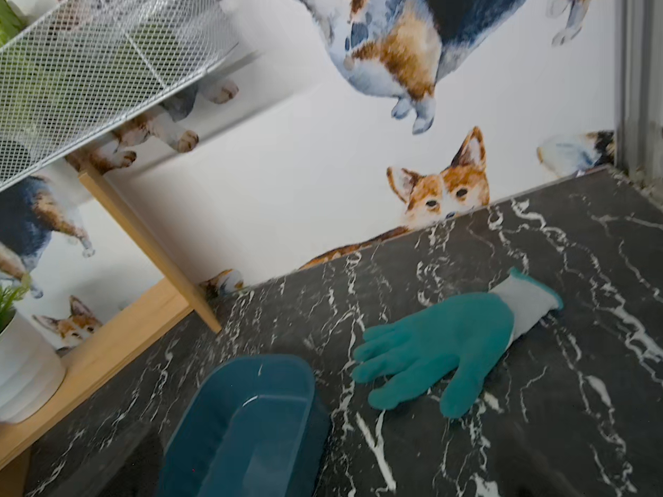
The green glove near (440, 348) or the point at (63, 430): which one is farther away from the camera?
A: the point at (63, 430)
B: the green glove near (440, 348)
A
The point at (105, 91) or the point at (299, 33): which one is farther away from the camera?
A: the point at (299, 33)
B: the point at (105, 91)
A
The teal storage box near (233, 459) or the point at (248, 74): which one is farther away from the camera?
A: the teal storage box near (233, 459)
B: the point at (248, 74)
B
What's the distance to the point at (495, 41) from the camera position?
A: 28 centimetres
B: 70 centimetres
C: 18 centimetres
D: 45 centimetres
D
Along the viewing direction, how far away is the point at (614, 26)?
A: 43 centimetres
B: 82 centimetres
A
